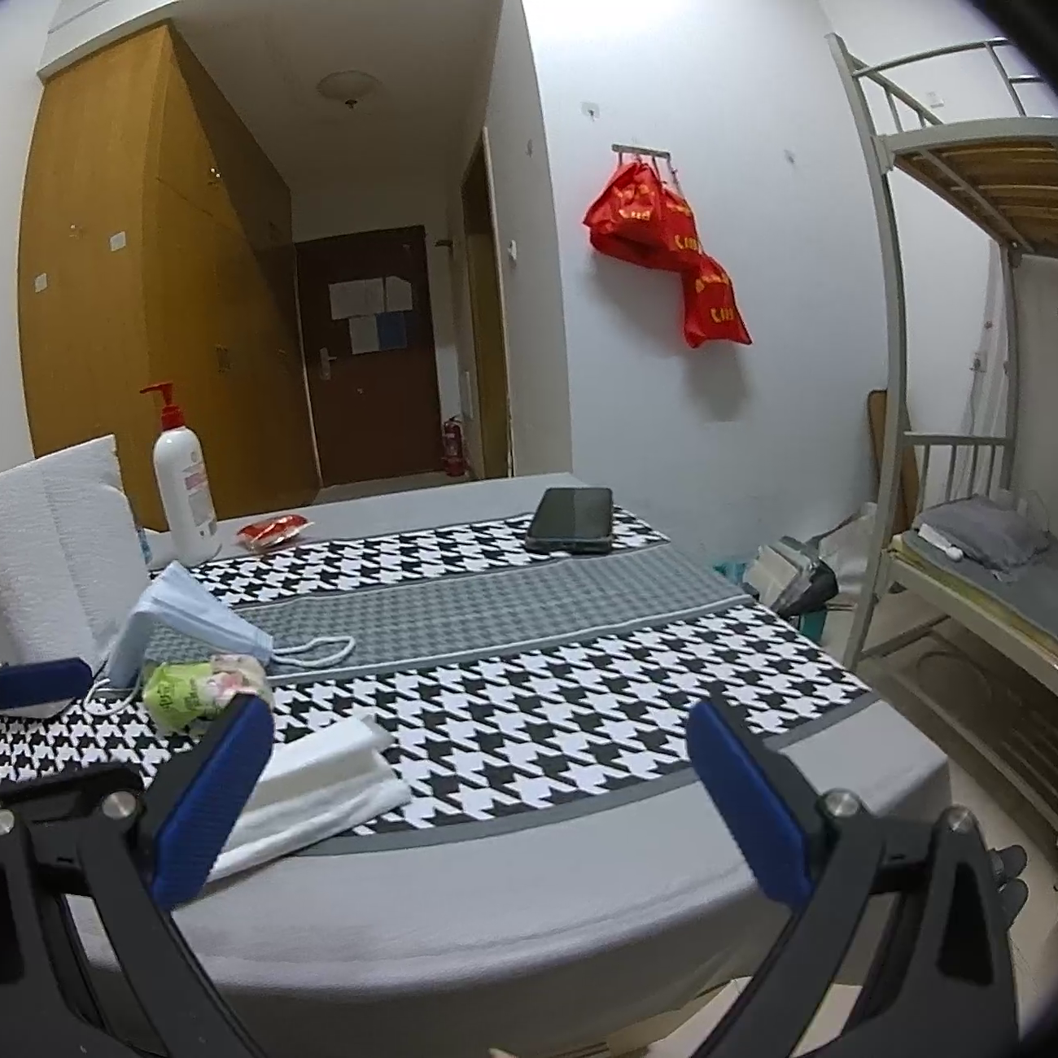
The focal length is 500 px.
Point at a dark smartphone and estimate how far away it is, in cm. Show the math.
Pixel: (574, 519)
Edges: (532, 521), (612, 521)
Size in pixels = 612 - 532 = 80 px
Actual size ≈ 7.5 cm
Depth = focal length * actual size / size in pixels = 500 * 7.5 / 80 = 46.9 cm
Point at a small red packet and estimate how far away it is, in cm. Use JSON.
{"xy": [267, 534], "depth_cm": 48.3}
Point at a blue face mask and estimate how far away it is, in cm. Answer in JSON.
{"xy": [177, 604], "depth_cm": 25.1}
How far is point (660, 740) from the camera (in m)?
0.210
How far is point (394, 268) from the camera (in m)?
3.387
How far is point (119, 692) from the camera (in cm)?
26.5
